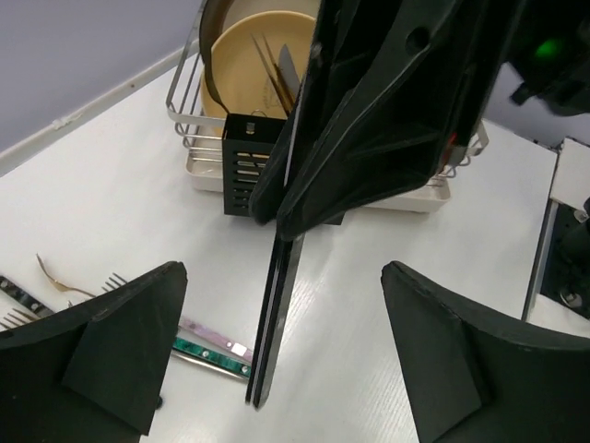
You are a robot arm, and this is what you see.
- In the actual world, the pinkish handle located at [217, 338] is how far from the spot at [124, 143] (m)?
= 0.341
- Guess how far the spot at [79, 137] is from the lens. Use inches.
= 21.5
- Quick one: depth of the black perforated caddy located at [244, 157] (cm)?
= 38.9
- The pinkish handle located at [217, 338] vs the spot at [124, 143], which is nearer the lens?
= pinkish handle located at [217, 338]
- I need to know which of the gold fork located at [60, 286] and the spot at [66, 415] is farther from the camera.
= gold fork located at [60, 286]
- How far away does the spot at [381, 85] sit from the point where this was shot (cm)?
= 12.4
